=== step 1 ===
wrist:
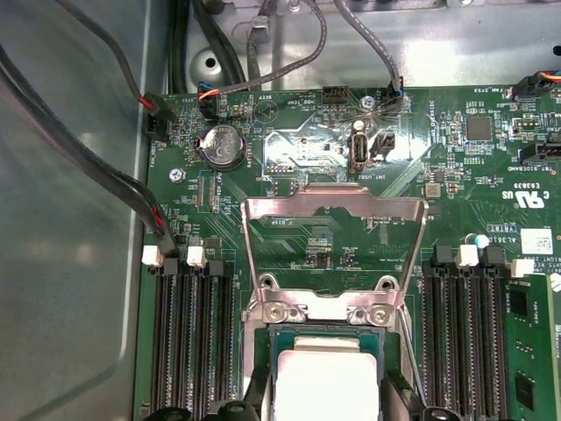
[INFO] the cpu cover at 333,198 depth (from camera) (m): 0.11
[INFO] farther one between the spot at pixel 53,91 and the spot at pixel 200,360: spot at pixel 200,360
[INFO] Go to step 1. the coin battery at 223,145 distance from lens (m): 0.17
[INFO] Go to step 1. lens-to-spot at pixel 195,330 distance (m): 0.16
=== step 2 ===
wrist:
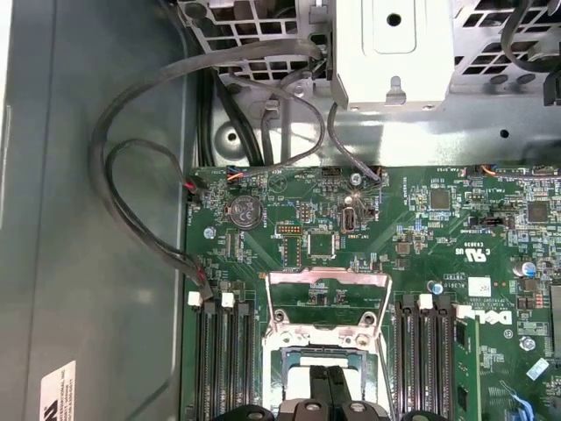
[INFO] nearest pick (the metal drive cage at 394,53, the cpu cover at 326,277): metal drive cage
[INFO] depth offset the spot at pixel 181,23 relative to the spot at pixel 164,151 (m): 0.04
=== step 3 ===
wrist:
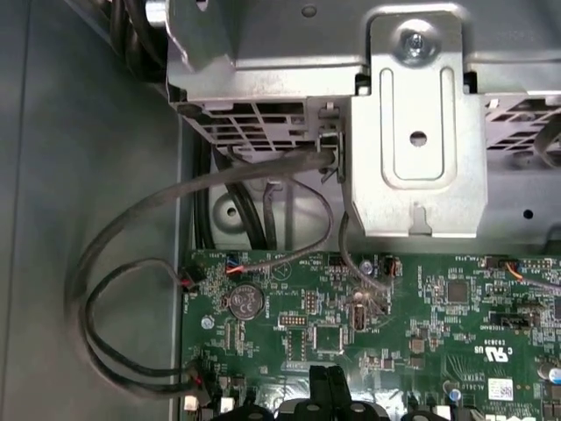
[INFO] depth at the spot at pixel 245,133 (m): 0.18
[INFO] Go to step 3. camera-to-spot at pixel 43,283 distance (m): 0.11
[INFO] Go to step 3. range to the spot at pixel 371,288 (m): 0.20
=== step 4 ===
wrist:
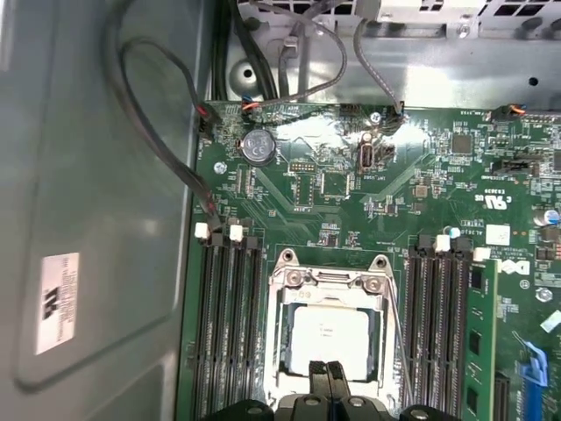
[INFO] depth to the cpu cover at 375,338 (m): 0.20
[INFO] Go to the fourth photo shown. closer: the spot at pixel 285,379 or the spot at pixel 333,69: spot at pixel 285,379
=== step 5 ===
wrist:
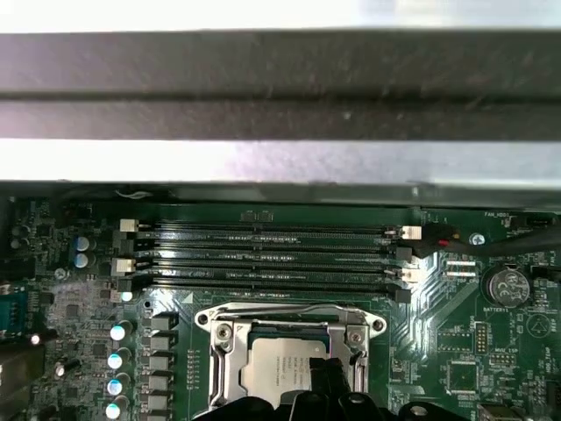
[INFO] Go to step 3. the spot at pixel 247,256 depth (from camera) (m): 0.21
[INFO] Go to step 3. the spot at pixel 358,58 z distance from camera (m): 0.13
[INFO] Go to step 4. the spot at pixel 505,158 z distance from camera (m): 0.20
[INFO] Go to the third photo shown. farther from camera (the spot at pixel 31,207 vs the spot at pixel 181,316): spot at pixel 181,316
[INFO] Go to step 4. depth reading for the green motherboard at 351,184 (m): 0.21
